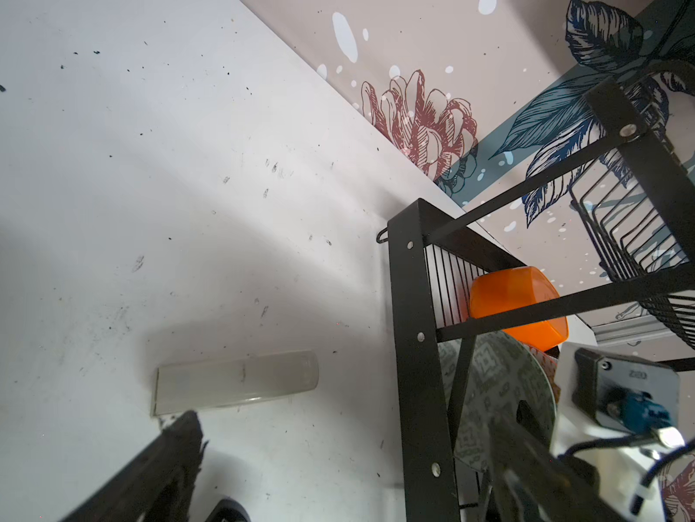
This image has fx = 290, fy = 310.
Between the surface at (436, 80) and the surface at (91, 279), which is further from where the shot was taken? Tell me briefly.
I'd go with the surface at (436, 80).
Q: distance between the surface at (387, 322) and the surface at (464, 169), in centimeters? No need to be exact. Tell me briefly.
Approximately 37 cm.
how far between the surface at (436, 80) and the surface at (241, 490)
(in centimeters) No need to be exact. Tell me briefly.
Roughly 54 cm in a straight line.
